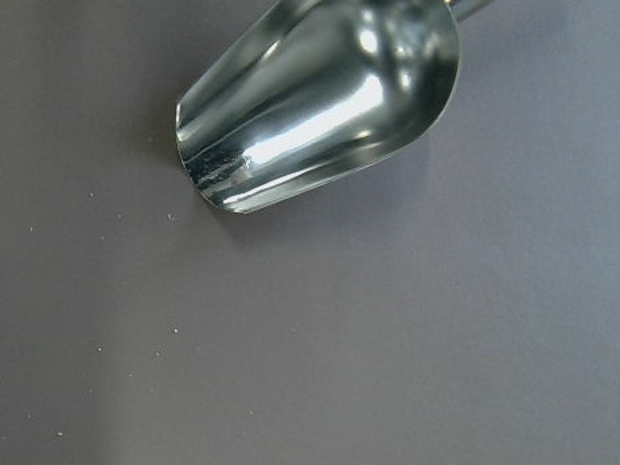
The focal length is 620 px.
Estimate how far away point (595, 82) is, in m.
0.350
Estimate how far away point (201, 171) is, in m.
0.332
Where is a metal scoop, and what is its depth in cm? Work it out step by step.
Position in the image: (322, 101)
Opposite edges: (176, 144), (456, 29)
Apparent span = sqrt((456 - 176)^2 + (144 - 29)^2) = 303 px
Physical span ≈ 15.0 cm
Depth = focal length * physical span / apparent span = 620 * 15.0 / 303 = 30.7 cm
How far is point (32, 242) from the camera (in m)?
0.341
